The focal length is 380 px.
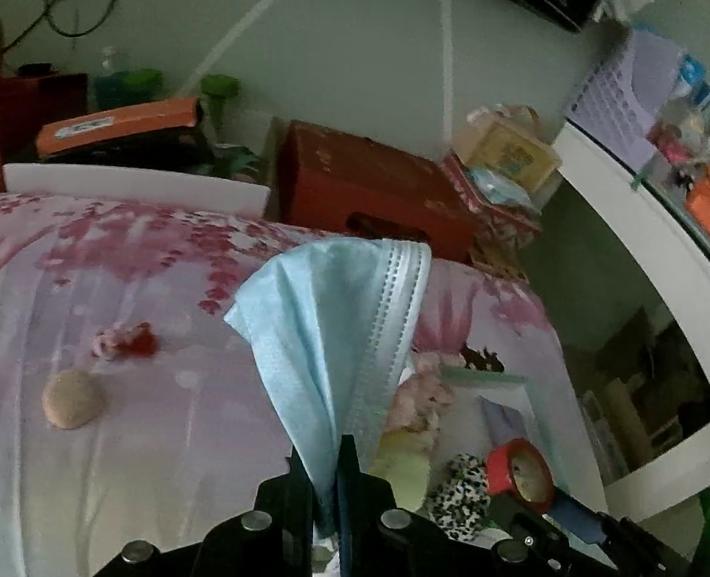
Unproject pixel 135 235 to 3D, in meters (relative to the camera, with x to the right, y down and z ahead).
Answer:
(-0.252, -0.070, 0.389)

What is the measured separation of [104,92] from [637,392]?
2.006 metres

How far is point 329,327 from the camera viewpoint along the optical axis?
101mm

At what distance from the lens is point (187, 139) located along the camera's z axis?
439mm

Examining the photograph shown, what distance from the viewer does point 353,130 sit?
0.758 metres

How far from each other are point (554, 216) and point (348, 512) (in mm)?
1163

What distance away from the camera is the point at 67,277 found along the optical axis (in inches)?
12.29

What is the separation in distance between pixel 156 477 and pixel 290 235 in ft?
1.116

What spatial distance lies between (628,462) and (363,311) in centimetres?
73.0

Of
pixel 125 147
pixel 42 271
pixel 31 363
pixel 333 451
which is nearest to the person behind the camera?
pixel 333 451

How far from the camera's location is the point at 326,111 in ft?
2.352

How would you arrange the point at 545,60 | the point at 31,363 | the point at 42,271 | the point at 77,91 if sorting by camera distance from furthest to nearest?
the point at 545,60 > the point at 77,91 > the point at 42,271 > the point at 31,363

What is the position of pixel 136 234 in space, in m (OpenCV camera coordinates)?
(-0.251, -0.071, 0.390)

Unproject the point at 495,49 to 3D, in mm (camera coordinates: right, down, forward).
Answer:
(298, -506, 640)

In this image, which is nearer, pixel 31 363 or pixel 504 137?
pixel 31 363

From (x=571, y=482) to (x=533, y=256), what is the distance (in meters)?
0.878

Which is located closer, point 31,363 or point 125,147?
point 31,363

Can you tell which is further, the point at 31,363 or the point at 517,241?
the point at 517,241

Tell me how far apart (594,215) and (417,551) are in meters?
1.273

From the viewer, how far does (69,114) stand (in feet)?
1.670

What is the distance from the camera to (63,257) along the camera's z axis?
0.325 metres

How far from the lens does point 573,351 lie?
149.2 centimetres

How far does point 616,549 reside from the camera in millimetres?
148
